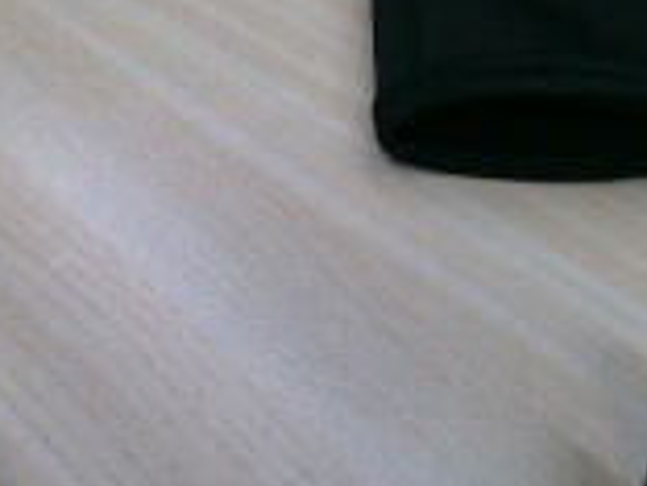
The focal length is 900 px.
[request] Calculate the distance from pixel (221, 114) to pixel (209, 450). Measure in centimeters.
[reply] roughly 5.1 cm
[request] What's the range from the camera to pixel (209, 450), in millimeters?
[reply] roughly 105 mm
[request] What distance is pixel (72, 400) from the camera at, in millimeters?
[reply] roughly 105 mm
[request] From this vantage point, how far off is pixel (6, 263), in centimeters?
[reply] roughly 11.4 cm
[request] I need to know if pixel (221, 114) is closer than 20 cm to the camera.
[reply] yes
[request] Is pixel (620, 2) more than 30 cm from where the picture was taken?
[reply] no
